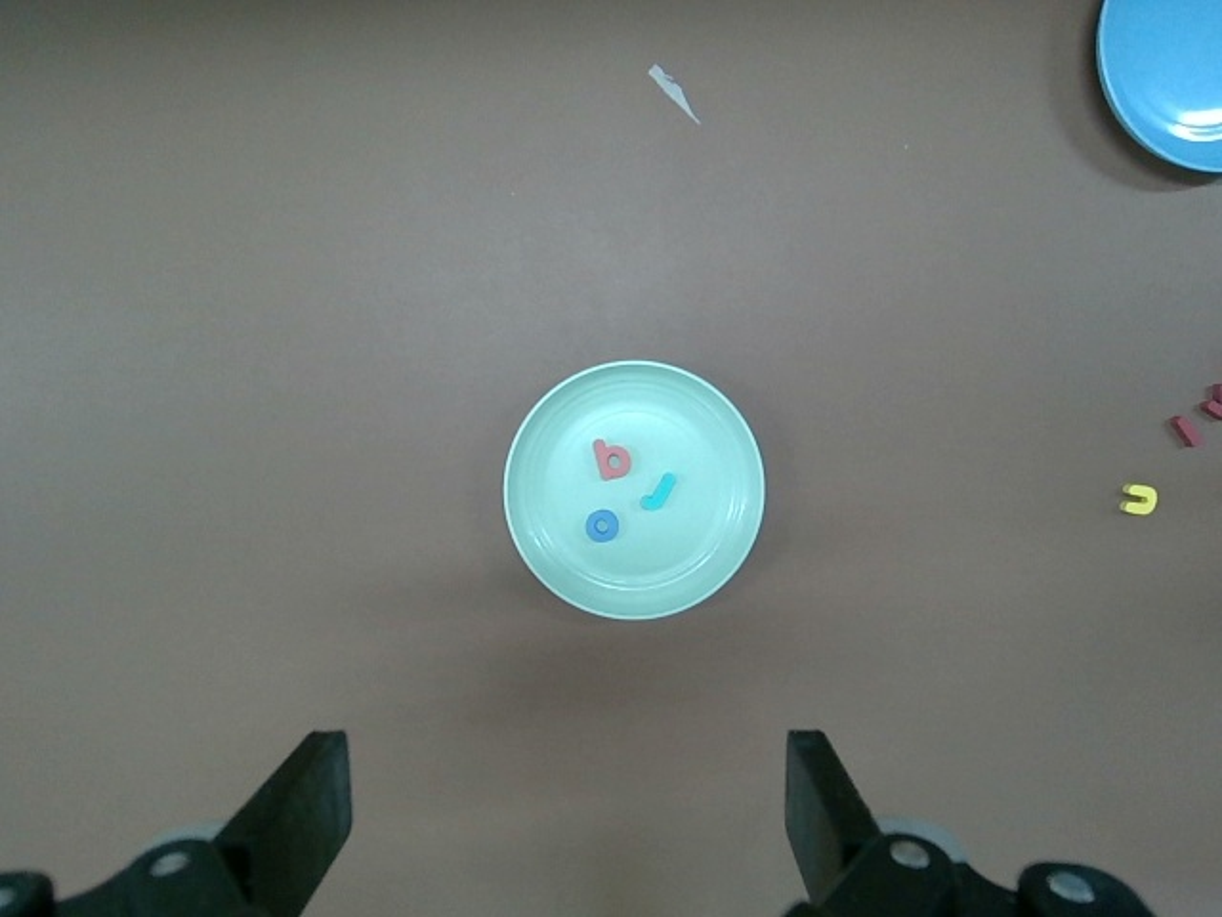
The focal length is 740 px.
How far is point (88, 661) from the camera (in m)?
0.59
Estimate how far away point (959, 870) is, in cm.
10.2
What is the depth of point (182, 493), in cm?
57.7
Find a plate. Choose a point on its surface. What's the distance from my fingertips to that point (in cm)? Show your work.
Where the fingertips would meet: at (570, 746), depth ≈ 16.4 cm
Plate: at (634, 469), depth ≈ 57.8 cm
Ahead = object depth - fingertip depth = 57.8 - 16.4 = 41.4 cm
Right of the fingertips ≈ 2.4 cm
Down from the fingertips ≈ -6.1 cm
Distance = √(ahead² + right² + down²) = √(41.4² + 2.4² + (-6.1)²) = 41.9 cm
